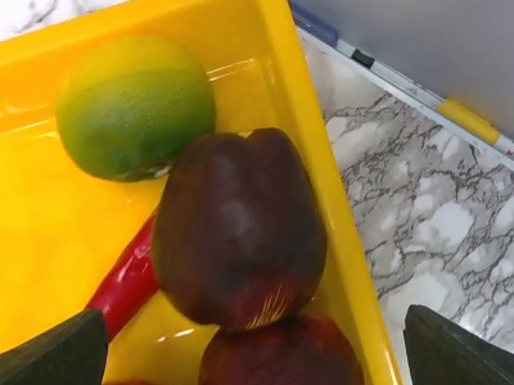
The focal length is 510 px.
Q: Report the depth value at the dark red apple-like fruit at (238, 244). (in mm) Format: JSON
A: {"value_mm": 191}
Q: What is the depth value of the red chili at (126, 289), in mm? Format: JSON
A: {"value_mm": 249}
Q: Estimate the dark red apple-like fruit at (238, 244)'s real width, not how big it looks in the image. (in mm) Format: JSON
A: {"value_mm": 71}
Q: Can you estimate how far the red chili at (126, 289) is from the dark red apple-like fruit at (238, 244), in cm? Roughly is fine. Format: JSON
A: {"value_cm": 9}
